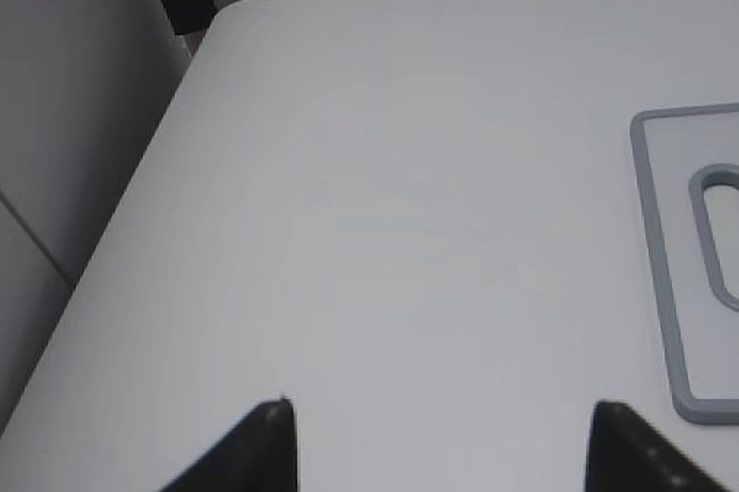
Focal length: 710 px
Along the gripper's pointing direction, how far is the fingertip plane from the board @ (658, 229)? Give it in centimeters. Approximately 30.8 cm
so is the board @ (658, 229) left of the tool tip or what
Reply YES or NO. NO
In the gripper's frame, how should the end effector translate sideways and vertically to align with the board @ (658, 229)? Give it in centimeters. Right by 13.3 cm, then down by 5.7 cm
